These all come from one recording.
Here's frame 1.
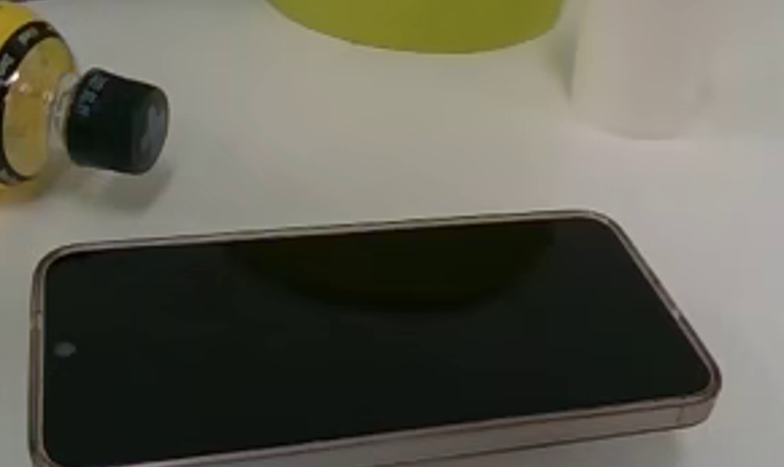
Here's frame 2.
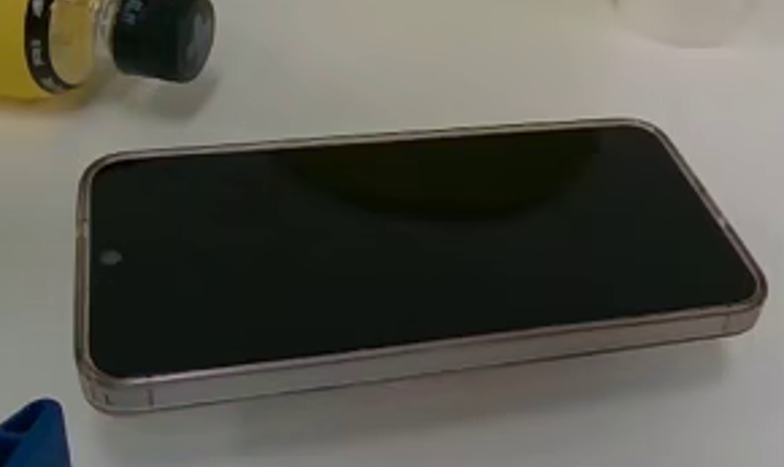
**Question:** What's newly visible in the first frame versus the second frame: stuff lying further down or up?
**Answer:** Up

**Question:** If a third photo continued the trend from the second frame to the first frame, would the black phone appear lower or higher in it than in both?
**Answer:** Lower

